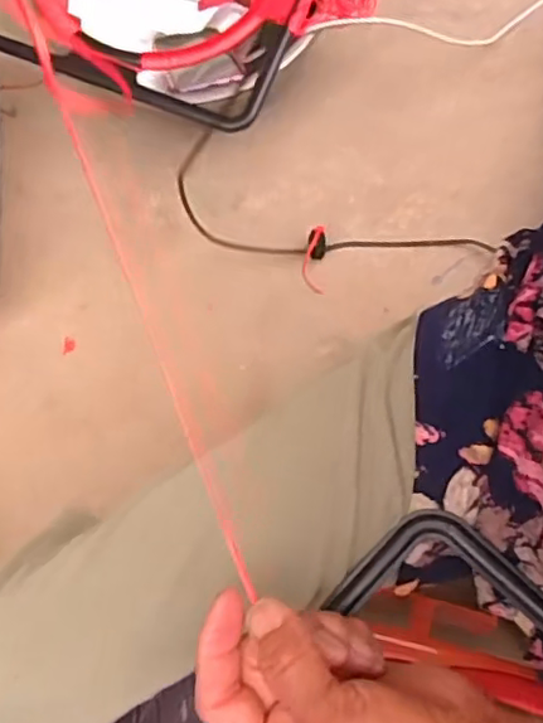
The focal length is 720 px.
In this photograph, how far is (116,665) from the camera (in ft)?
1.226

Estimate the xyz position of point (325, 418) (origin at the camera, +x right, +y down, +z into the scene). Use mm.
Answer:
(33, 33, 413)

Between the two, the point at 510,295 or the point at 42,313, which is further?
the point at 42,313

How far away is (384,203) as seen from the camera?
0.823 metres

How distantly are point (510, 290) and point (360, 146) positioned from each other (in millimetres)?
466

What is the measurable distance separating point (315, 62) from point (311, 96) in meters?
0.041

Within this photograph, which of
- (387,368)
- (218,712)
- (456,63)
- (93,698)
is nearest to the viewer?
(218,712)

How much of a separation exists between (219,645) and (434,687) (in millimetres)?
89

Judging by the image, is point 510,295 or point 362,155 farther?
point 362,155

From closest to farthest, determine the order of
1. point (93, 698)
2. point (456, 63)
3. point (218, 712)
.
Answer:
1. point (218, 712)
2. point (93, 698)
3. point (456, 63)

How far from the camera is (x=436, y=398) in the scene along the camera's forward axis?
39.4 centimetres

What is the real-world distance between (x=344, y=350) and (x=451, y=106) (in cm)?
31.1

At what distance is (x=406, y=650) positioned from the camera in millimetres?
444

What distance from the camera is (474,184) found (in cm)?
80.7

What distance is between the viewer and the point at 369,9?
72.6 centimetres

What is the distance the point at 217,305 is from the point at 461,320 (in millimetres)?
438

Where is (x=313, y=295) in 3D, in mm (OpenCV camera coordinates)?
(50, -75, 816)

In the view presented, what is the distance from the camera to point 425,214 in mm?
813

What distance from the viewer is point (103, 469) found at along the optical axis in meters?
0.824

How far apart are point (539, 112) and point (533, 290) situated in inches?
19.68

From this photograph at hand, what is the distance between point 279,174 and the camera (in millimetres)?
843

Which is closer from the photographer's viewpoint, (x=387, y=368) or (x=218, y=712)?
(x=218, y=712)

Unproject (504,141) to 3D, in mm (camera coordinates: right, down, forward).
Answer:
(269, -252, 808)
